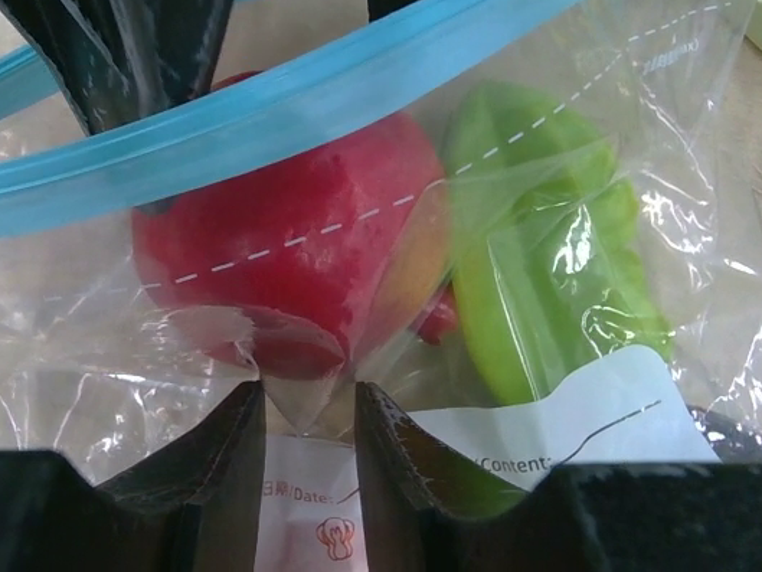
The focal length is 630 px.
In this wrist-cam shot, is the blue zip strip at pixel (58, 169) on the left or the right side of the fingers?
Left.
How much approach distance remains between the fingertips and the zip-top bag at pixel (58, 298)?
About 3.9 centimetres.
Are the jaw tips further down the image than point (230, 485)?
No.
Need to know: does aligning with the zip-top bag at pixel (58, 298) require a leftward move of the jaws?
Yes.
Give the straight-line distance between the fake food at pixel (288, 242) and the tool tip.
About 4.7 centimetres.
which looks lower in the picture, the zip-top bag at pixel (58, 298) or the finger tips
The finger tips.
